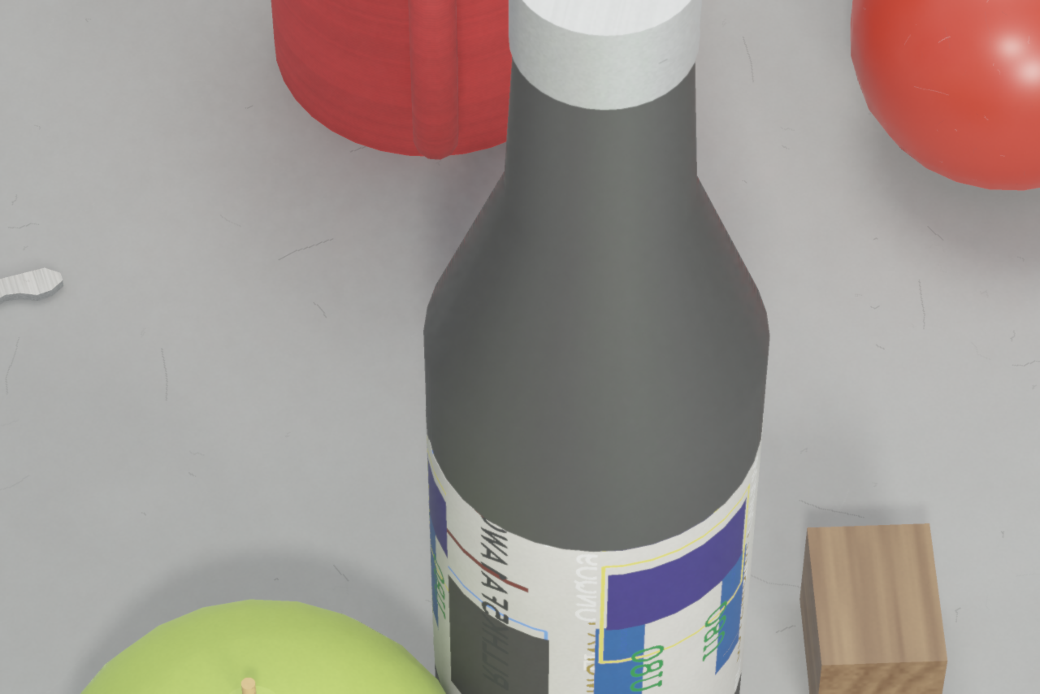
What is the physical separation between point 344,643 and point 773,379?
16.1 cm

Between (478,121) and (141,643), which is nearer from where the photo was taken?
(141,643)

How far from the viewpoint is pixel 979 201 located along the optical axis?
85.2cm

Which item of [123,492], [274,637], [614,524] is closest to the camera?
[614,524]

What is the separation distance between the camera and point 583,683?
0.688 m

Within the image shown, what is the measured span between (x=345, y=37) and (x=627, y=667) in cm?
20.5

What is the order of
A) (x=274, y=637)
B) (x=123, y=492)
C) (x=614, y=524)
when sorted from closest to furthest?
(x=614, y=524), (x=274, y=637), (x=123, y=492)

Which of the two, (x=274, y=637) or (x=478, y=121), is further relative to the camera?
(x=478, y=121)

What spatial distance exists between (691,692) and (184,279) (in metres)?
0.190

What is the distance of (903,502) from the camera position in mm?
801

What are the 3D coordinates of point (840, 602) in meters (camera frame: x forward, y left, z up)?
(0.754, -0.064, -0.051)

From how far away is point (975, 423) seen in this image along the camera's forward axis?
81.4 centimetres

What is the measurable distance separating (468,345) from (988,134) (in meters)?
0.214

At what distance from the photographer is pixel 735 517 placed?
2.195 ft

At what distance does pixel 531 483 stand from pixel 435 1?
0.162 m

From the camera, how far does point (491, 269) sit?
62.7 centimetres

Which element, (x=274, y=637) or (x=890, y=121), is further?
(x=890, y=121)

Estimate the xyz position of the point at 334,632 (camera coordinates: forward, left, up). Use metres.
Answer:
(0.697, 0.034, -0.053)

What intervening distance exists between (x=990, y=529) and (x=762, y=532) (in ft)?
0.158

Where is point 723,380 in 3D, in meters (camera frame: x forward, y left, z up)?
(0.637, -0.034, -0.006)

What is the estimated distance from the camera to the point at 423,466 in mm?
807

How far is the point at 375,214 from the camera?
849mm

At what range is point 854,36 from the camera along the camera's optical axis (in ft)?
2.735
